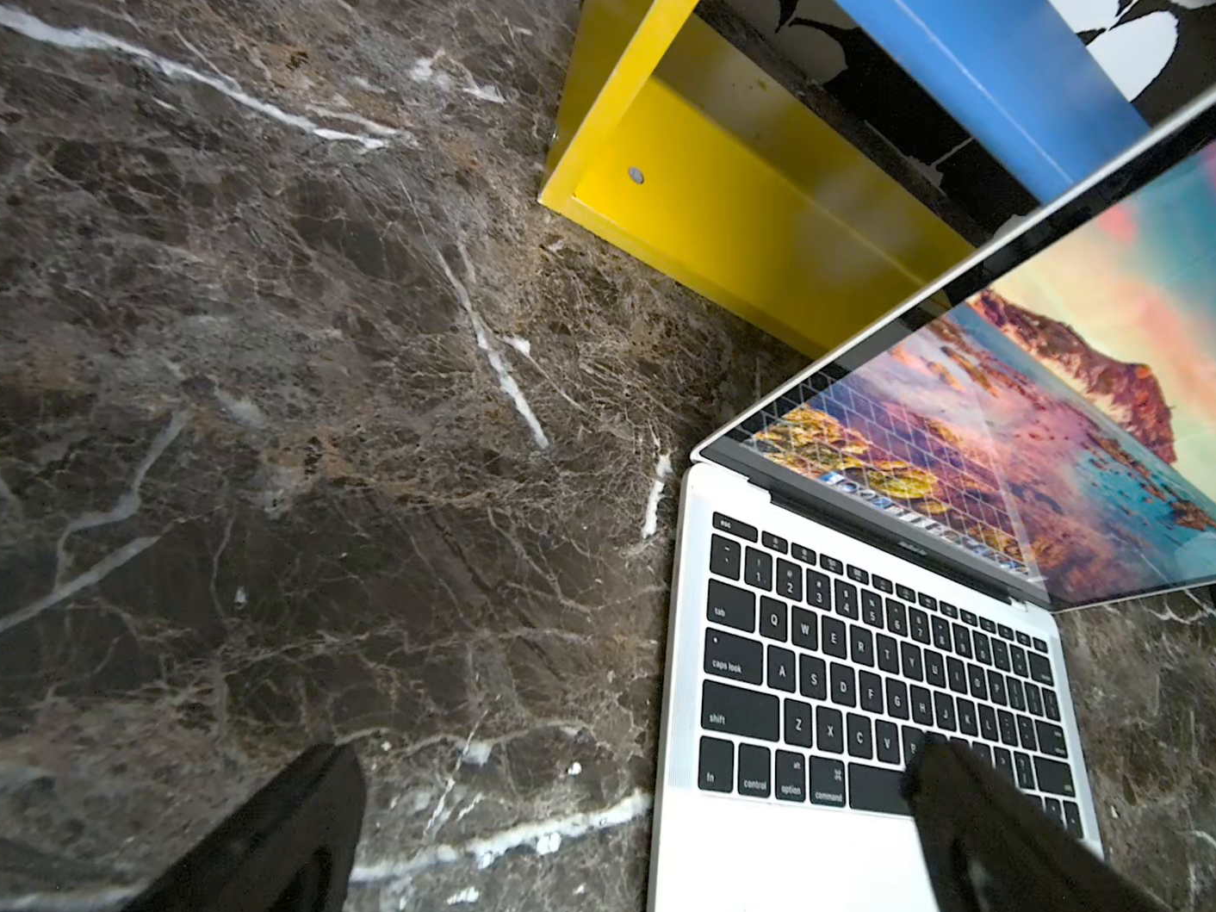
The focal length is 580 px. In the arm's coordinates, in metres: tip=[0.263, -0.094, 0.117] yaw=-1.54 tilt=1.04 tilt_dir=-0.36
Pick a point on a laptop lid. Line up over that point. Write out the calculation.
Laptop lid: at (1169, 399)
Spot straight below the gripper: (444, 754)
Gap right in the picture ≈ 0.187 m
Gap up in the picture ≈ 0.100 m
Picture right, in the arm's axes = (cos(yaw), sin(yaw)) = (cos(-1.54), sin(-1.54)) = (0.031, -1.000)
Picture up, in the arm's axes = (-sin(yaw), cos(yaw)) = (1.000, 0.031)
Move = gap right * picture right + gap up * picture up = 0.187 * (0.031, -1.000) + 0.100 * (1.000, 0.031) = (0.106, -0.184) m
New position = tip + move = (0.263, -0.094) + (0.106, -0.184) = (0.369, -0.278) m
Distance to move = sqrt(0.106^2 + (-0.184)^2) = 0.212 m
Lined up before the move (within 0.02 m)? 0.212 >= 0.02, so no
